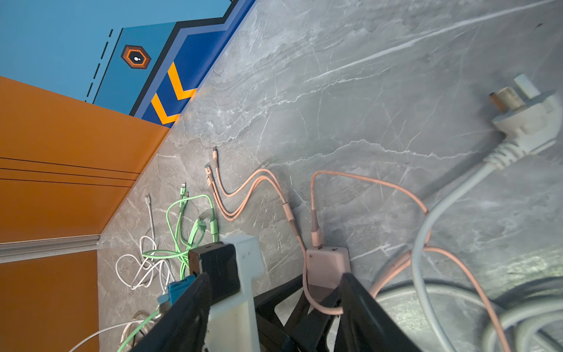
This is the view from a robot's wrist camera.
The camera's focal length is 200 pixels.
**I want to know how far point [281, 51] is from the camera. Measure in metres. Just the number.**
0.306

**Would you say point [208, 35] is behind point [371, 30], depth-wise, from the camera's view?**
yes

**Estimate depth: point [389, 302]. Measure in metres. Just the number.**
0.186

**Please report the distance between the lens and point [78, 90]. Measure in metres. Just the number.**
0.383

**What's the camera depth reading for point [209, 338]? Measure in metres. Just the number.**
0.137

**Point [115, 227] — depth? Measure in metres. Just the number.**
0.645

